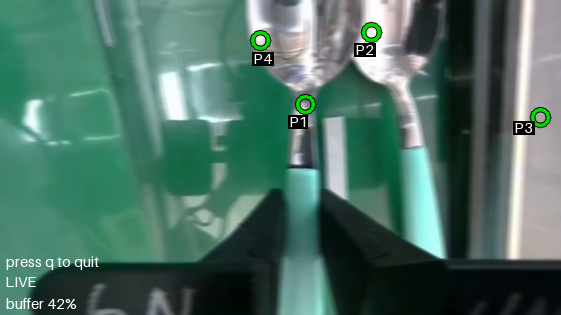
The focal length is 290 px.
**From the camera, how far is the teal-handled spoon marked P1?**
~11 centimetres.

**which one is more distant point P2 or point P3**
Point P3.

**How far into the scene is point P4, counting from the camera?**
~11 centimetres.

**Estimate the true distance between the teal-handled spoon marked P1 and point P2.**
~4 centimetres.

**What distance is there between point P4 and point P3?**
~15 centimetres.

